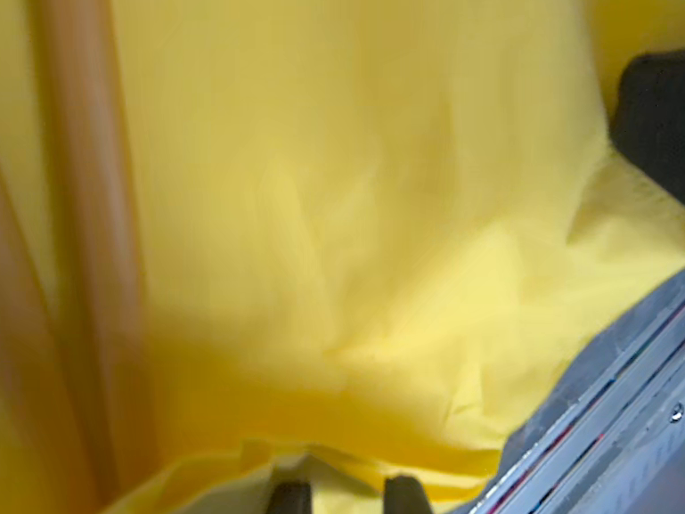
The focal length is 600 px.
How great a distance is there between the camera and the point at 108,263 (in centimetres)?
8.0

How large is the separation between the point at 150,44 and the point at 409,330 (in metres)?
0.067

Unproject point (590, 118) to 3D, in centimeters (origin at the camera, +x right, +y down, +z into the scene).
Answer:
(4.1, -2.2, 9.9)

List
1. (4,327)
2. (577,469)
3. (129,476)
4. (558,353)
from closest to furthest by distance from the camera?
1. (4,327)
2. (129,476)
3. (558,353)
4. (577,469)

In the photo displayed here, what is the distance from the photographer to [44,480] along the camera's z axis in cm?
9.3

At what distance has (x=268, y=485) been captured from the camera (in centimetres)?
10.0

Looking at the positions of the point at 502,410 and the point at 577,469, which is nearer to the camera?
the point at 502,410

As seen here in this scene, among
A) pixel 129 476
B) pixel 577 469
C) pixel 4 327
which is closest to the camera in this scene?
pixel 4 327

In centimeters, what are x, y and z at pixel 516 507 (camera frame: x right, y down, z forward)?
(6.3, 8.2, 23.0)

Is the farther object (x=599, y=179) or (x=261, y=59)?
(x=599, y=179)

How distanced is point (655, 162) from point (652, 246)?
19 mm

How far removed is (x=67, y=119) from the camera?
0.229ft

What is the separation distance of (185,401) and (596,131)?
0.263ft

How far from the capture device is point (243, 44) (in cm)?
7.8

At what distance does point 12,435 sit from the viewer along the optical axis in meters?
0.086

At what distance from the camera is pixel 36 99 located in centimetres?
6.8

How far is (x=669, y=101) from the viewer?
3.74 inches

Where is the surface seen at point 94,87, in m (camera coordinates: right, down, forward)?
(-0.029, -0.019, 0.069)

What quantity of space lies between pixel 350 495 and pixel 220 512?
26 mm

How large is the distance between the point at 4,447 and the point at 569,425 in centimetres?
19.4

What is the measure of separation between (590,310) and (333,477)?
0.061 m

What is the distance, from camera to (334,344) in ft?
0.365

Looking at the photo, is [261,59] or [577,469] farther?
[577,469]
